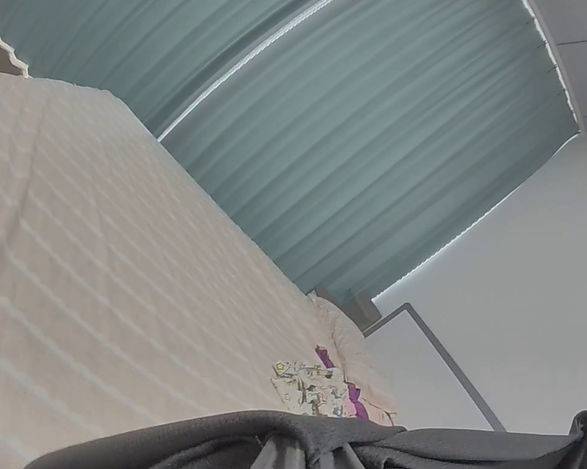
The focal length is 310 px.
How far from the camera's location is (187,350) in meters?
0.606

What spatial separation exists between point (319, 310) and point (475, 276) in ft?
3.253

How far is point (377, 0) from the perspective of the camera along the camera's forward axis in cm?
162.3

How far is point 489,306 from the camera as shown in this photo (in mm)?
1492

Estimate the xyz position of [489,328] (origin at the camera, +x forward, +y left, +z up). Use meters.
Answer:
(1.388, -1.016, -0.465)

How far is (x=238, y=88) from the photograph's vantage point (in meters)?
1.727

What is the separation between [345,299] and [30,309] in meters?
2.067

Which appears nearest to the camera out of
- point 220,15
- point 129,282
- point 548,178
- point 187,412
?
point 187,412

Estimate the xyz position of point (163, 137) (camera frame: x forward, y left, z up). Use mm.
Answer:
(1756, 763, 580)

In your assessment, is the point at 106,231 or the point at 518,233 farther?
the point at 518,233

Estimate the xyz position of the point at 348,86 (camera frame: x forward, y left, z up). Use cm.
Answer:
(178.2, -31.8, 88.8)

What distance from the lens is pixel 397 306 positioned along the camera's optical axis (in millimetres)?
2001

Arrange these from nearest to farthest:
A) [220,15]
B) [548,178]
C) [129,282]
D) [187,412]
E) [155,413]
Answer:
[155,413], [187,412], [129,282], [220,15], [548,178]

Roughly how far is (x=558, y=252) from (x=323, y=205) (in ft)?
4.745

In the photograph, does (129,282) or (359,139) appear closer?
(129,282)

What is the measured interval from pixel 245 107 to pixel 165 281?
1.350 meters

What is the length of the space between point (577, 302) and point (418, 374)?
88.3 centimetres

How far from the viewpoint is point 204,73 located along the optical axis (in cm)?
167.5

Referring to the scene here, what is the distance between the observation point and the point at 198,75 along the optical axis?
1.676 meters

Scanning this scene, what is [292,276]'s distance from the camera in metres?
2.148

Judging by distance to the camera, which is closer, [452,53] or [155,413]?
[155,413]

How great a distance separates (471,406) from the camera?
111.8 cm

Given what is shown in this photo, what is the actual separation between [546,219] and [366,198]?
119.3 centimetres
